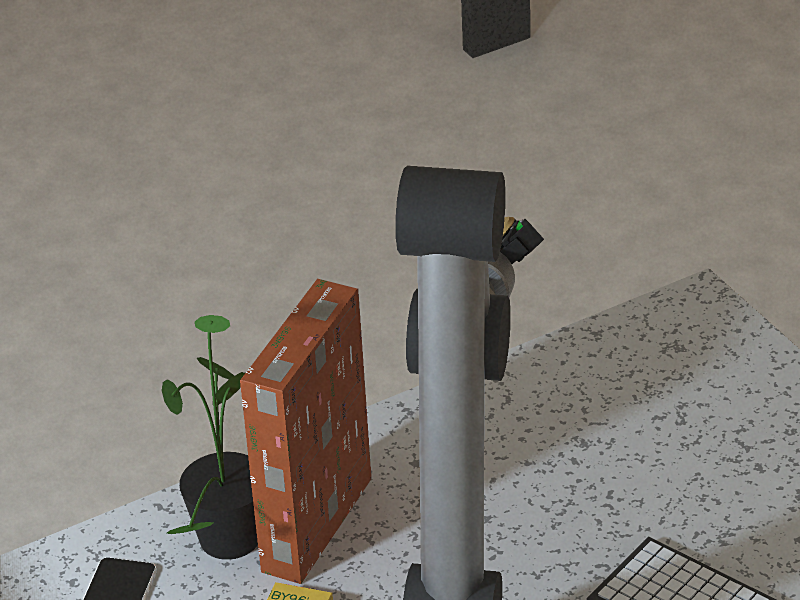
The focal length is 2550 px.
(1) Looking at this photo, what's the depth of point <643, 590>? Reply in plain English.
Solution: Around 9.9 feet.
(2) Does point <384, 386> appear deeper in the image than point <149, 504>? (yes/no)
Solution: yes
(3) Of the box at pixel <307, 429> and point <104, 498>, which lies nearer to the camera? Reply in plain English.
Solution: Looks like the box at pixel <307, 429>.
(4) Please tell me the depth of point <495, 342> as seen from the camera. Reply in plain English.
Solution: Roughly 8.9 feet.
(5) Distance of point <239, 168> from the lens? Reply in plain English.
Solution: It's 16.4 feet away.
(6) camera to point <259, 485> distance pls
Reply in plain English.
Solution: Roughly 9.9 feet.
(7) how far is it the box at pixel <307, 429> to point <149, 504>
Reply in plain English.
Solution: About 1.0 feet, straight-line.
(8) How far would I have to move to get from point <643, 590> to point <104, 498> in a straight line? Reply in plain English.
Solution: It comes to 4.8 feet.
